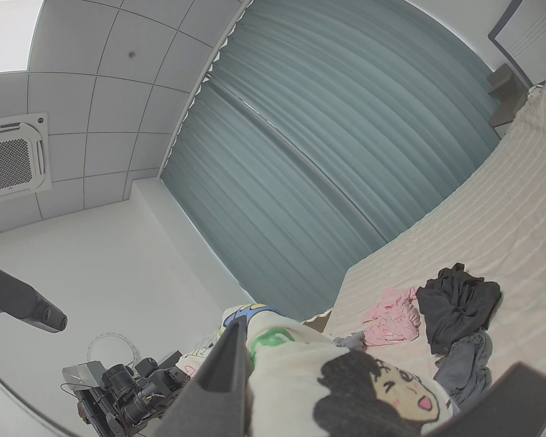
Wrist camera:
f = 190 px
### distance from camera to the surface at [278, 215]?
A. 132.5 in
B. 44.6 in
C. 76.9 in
C

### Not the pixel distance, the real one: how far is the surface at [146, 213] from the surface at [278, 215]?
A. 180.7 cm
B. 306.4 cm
A

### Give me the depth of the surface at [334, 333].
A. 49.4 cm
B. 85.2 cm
B

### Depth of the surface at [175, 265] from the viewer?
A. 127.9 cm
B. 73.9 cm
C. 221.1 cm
C

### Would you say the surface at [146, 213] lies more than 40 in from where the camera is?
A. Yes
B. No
A

